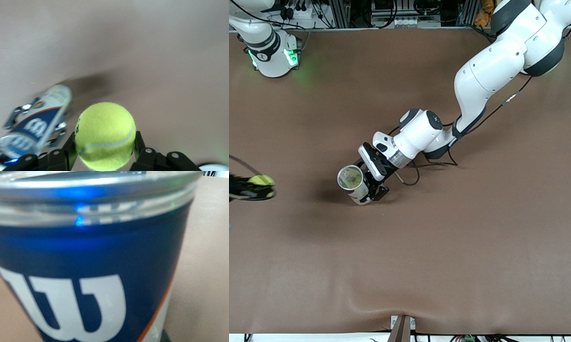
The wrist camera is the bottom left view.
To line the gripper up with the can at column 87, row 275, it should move 0.7 centimetres to the left and 7.0 centimetres up.
